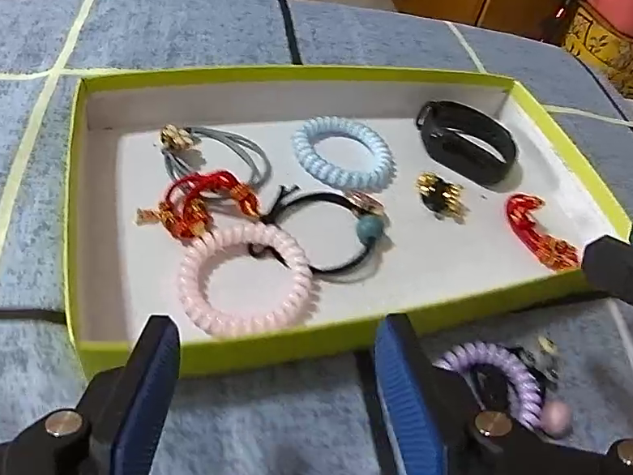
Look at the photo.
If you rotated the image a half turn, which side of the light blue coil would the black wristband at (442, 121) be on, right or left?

left

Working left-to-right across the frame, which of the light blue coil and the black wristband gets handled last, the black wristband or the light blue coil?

the black wristband

